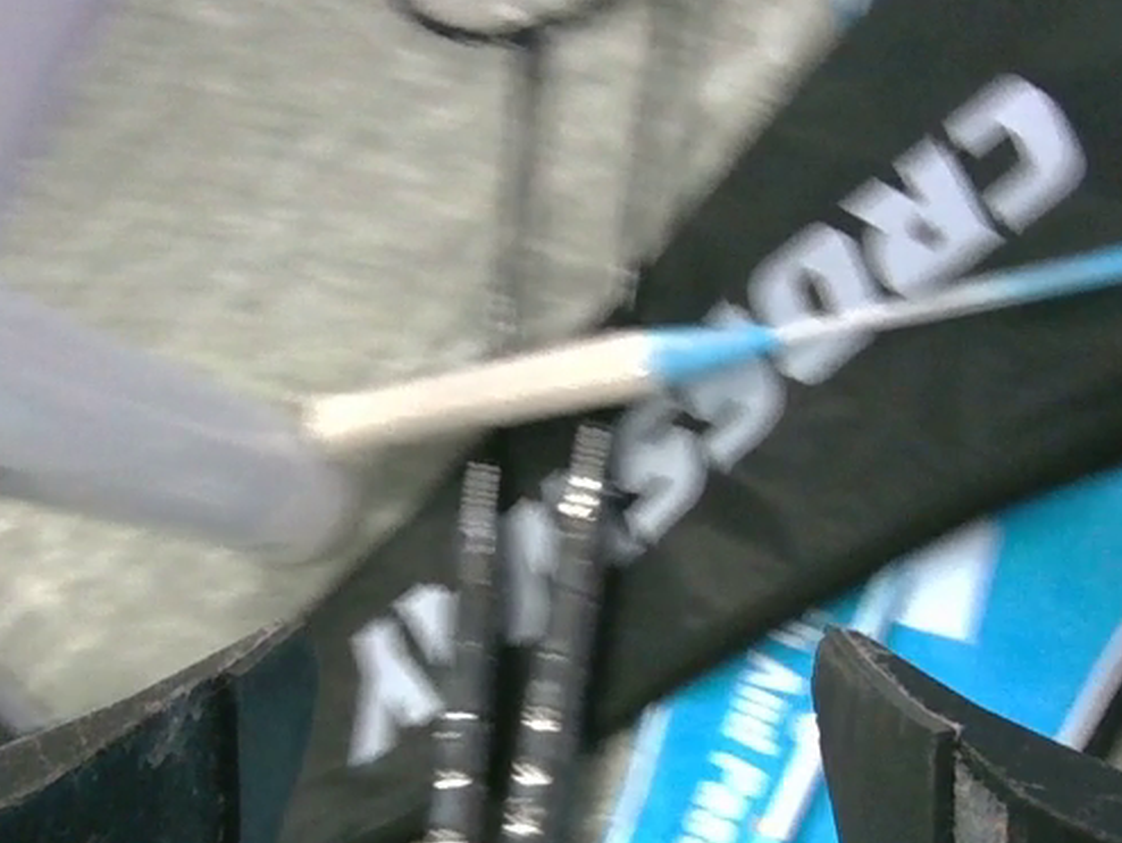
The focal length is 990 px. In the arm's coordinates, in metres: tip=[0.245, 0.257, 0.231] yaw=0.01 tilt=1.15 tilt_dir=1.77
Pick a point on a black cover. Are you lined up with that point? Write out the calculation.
Black cover: pixel (827, 457)
Going straight down, the gripper lands at: (841, 720)
Offset right in the picture ≈ 0.003 m
Offset up in the picture ≈ 0.092 m
Picture right, in the arm's axes = (cos(yaw), sin(yaw)) = (cos(0.01), sin(0.01)) = (1.000, 0.010)
Picture up, in the arm's axes = (-sin(yaw), cos(yaw)) = (-0.010, 1.000)
Move = offset right × picture right + offset up × picture up = 0.003 × (1.000, 0.010) + 0.092 × (-0.010, 1.000) = (0.002, 0.092) m
Target = tip + move = (0.245, 0.257) + (0.002, 0.092) = (0.247, 0.349) m
Length of the move = √(0.002² + 0.092²) = 0.092 m
Lined up (within 0.02 m)? 0.092 ≥ 0.02, so no
